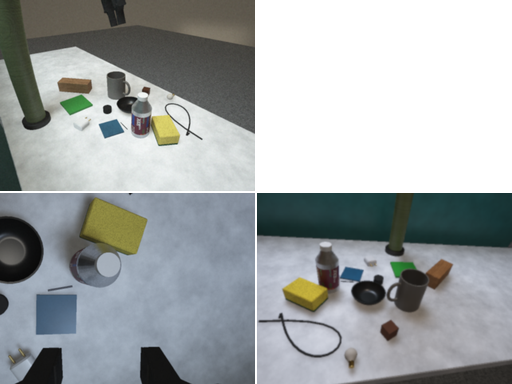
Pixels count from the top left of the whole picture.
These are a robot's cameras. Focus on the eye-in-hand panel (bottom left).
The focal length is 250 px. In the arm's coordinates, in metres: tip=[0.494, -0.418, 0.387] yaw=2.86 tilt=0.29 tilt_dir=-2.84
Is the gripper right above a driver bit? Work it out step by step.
Driver bit: pixel (59, 288)
Going straight down, the gripper lands at: (56, 296)
Offset right in the image ≈ 0.007 m
Offset up in the image ≈ 0.015 m
Image right, in the arm's axes = (cos(yaw), sin(yaw)) = (cos(2.86), sin(2.86)) = (-0.961, 0.278)
Image up, in the arm's axes = (-sin(yaw), cos(yaw)) = (-0.278, -0.961)
Move = offset right · image right + offset up · image up = 0.007 · (-0.961, 0.278) + 0.015 · (-0.278, -0.961) = (-0.011, -0.012) m
Target = tip + move = (0.494, -0.418) + (-0.011, -0.012) = (0.483, -0.430) m
Length of the move = √((-0.011)² + (-0.012)²) = 0.016 m
Lined up (within 0.02 m)? 0.016 < 0.02, so yes
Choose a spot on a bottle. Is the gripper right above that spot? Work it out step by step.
Bottle: pixel (95, 265)
Going straight down, the gripper lands at: (56, 296)
Offset right in the image ≈ 0.040 m
Offset up in the image ≈ 0.052 m
Image right, in the arm's axes = (cos(yaw), sin(yaw)) = (cos(2.86), sin(2.86)) = (-0.961, 0.278)
Image up, in the arm's axes = (-sin(yaw), cos(yaw)) = (-0.278, -0.961)
Move = offset right · image right + offset up · image up = 0.040 · (-0.961, 0.278) + 0.052 · (-0.278, -0.961) = (-0.053, -0.039) m
Target = tip + move = (0.494, -0.418) + (-0.053, -0.039) = (0.441, -0.457) m
Length of the move = √((-0.053)² + (-0.039)²) = 0.066 m
Lined up (within 0.02 m)? 0.066 ≥ 0.02, so no
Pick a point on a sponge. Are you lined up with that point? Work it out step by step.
Sponge: pixel (113, 227)
Going straight down, the gripper lands at: (56, 296)
Offset right in the image ≈ 0.094 m
Offset up in the image ≈ 0.116 m
Image right, in the arm's axes = (cos(yaw), sin(yaw)) = (cos(2.86), sin(2.86)) = (-0.961, 0.278)
Image up, in the arm's axes = (-sin(yaw), cos(yaw)) = (-0.278, -0.961)
Move = offset right · image right + offset up · image up = 0.094 · (-0.961, 0.278) + 0.116 · (-0.278, -0.961) = (-0.123, -0.085) m
Target = tip + move = (0.494, -0.418) + (-0.123, -0.085) = (0.371, -0.503) m
Length of the move = √((-0.123)² + (-0.085)²) = 0.150 m
Lined up (within 0.02 m)? 0.150 ≥ 0.02, so no
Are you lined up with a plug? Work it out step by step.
Plug: pixel (21, 365)
Going straight down, the gripper lands at: (56, 296)
Offset right in the image ≈ -0.059 m
Offset up in the image ≈ -0.108 m
Image right, in the arm's axes = (cos(yaw), sin(yaw)) = (cos(2.86), sin(2.86)) = (-0.961, 0.278)
Image up, in the arm's axes = (-sin(yaw), cos(yaw)) = (-0.278, -0.961)
Move = offset right · image right + offset up · image up = -0.059 · (-0.961, 0.278) + (-0.108) · (-0.278, -0.961) = (0.087, 0.087) m
Target = tip + move = (0.494, -0.418) + (0.087, 0.087) = (0.581, -0.331) m
Length of the move = √(0.087² + 0.087²) = 0.123 m
Lined up (within 0.02 m)? 0.123 ≥ 0.02, so no
